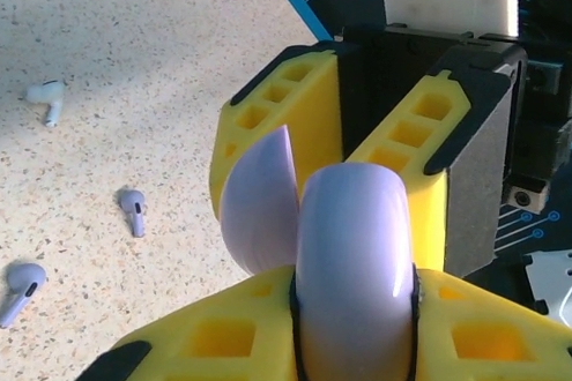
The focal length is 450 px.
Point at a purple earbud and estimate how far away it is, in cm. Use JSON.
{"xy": [132, 199], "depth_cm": 30.7}
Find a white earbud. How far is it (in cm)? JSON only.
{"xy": [49, 92], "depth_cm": 29.8}
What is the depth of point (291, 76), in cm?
15.5
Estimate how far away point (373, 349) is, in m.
0.07
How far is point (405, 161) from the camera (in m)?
0.11
